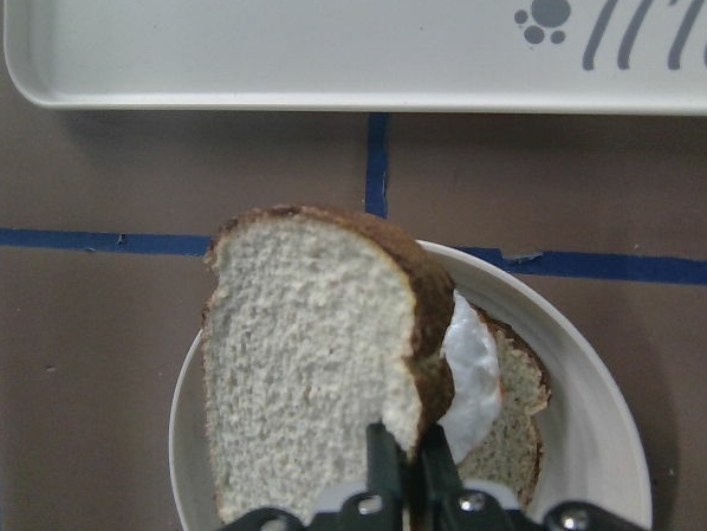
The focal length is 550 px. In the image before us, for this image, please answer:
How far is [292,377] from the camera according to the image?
0.567ft

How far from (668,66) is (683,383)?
117 millimetres

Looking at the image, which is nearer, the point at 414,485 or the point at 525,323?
the point at 414,485

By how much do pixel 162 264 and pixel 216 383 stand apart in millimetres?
108

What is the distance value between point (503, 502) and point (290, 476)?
0.281ft

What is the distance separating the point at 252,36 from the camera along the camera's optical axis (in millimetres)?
252

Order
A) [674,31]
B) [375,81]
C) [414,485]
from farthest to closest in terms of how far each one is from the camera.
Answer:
[375,81] → [674,31] → [414,485]

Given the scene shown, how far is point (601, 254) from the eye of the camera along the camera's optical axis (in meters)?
0.209

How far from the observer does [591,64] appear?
203 mm

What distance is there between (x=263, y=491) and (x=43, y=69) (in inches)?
9.87

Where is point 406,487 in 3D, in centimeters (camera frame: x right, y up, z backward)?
(1.3, -5.4, -13.5)

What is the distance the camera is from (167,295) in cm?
28.4

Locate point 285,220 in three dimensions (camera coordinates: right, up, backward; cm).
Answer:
(-2.0, 1.4, -16.6)

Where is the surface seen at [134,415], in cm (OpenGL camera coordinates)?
(-11.8, -8.1, -29.9)

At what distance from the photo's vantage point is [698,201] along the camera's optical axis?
196 mm

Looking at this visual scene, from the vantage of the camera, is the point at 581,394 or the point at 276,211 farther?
the point at 581,394

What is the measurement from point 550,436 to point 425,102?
0.463ft

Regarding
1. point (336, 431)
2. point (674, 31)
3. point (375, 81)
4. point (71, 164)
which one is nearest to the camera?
point (336, 431)

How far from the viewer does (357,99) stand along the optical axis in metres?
0.234

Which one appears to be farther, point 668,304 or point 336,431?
point 668,304

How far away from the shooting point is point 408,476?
13.8 centimetres

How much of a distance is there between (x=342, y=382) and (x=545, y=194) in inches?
4.46

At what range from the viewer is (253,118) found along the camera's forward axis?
25.7 centimetres
